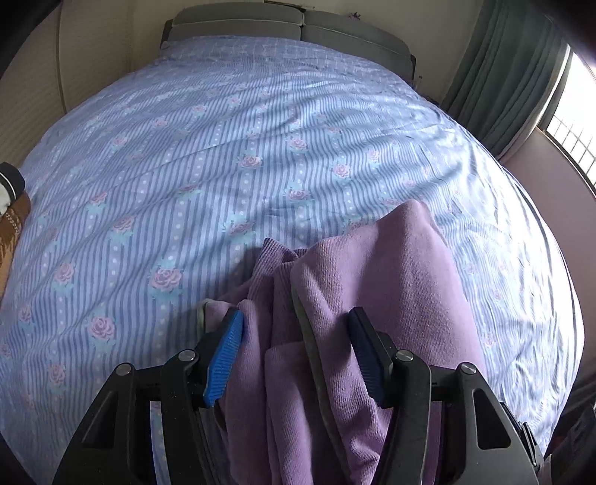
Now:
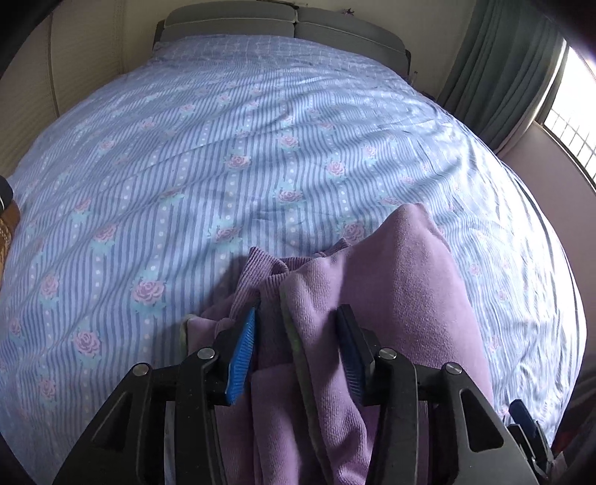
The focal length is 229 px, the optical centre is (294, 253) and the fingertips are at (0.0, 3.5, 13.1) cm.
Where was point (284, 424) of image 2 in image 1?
[295, 397]
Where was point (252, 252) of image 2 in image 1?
[266, 242]
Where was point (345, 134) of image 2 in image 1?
[351, 138]
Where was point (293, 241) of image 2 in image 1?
[302, 235]
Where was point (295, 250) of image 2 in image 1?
[304, 244]
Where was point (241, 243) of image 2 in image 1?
[255, 236]
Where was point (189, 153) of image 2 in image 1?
[204, 152]
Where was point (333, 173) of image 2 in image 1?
[338, 175]
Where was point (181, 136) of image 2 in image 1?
[195, 136]
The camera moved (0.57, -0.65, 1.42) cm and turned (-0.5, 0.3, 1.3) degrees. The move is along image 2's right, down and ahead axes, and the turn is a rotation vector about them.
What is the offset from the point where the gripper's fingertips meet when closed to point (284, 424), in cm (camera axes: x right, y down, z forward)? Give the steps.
In image 1: (295, 397)
Lens distortion: too large to triangulate
Depth ~ 8.0 cm
Right of the camera ~ -0.5 cm
Down from the camera ~ 7.6 cm
Offset = (right, down, depth) - fingertips = (-0.5, 7.6, 8.0) - (0.0, 3.5, 13.1) = (-0.5, 4.1, -5.1) cm
Is that point where the fingertips would close? no
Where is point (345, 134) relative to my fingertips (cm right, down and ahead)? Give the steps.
In image 1: (351, 138)
Lens distortion: too large to triangulate
Depth ~ 27.8 cm
Right of the camera ~ 7.0 cm
Down from the camera ~ -16.3 cm
Offset = (right, down, depth) - fingertips = (7.0, -16.3, 27.8) - (0.0, 3.5, 13.1) = (7.0, -19.8, 14.7) cm
Is that point where the fingertips would close? no
